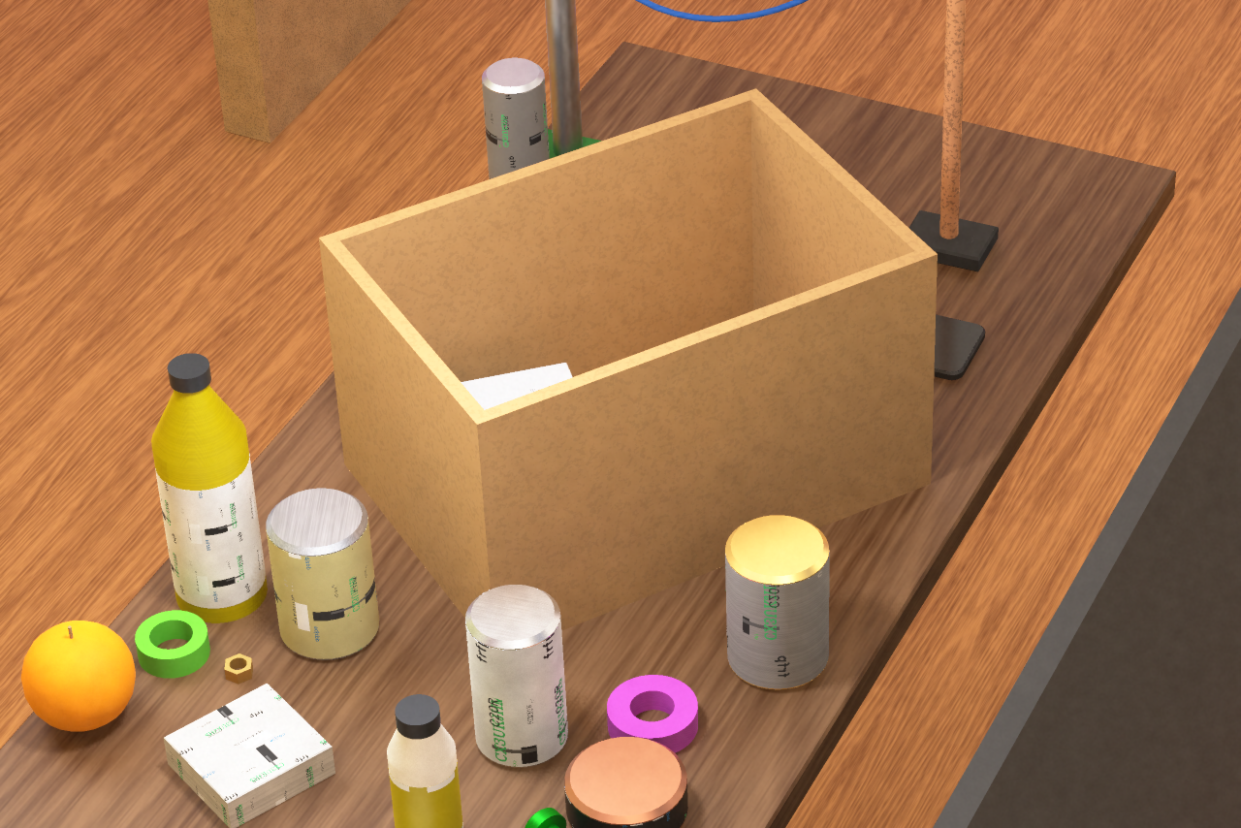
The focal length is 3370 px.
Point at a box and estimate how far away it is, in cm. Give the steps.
Pixel: (249, 755)
Edge pixels: (191, 787), (308, 723)
Size in the image = √((308 - 191)² + (787 - 723)²) = 133 px
Real size ≈ 9.3 cm
Depth = focal length · real size / size in the image = 3370 · 9.3 / 133 = 235.6 cm
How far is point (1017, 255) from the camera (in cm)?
283.7
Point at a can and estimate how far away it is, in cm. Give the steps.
Pixel: (778, 602)
Edge pixels: (777, 515), (777, 689)
Size in the image = 689 - 515 = 174 px
Real size ≈ 12.7 cm
Depth = focal length · real size / size in the image = 3370 · 12.7 / 174 = 246.0 cm
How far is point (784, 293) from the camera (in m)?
2.703
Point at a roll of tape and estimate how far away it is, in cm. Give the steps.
Pixel: (653, 698)
Edge pixels: (608, 700), (697, 719)
Size in the image = √((697 - 608)² + (719 - 700)²) = 91 px
Real size ≈ 6.6 cm
Depth = focal length · real size / size in the image = 3370 · 6.6 / 91 = 244.4 cm
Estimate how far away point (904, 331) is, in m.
2.499
